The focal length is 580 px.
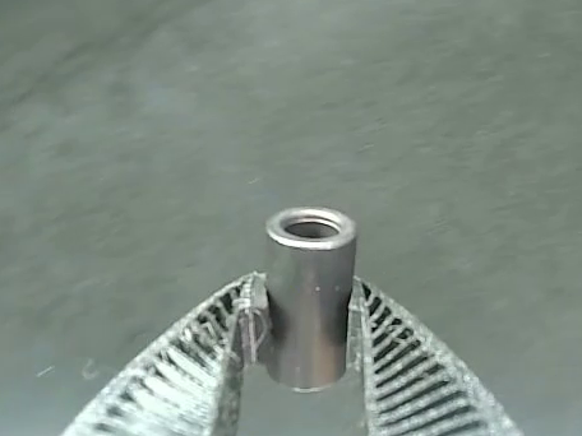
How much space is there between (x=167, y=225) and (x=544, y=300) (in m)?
0.15

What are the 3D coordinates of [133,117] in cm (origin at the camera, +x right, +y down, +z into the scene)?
(-6.5, -4.2, 24.3)

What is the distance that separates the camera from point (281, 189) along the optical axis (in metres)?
0.23

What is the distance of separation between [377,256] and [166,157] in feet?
0.31

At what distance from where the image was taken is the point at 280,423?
0.22 meters

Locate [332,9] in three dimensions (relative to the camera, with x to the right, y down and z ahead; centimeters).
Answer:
(1.8, -9.0, 24.9)

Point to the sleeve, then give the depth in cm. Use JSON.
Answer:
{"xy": [310, 297], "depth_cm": 12.3}

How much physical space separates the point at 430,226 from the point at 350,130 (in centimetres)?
5.1

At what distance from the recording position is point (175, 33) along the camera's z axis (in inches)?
9.86

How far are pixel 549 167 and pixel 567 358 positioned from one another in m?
0.07

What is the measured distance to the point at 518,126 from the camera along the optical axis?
9.26 inches

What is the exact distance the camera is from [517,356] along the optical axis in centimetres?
21.7

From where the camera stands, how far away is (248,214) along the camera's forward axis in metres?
0.23

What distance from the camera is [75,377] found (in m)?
0.22

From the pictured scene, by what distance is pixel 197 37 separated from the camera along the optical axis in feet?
0.82
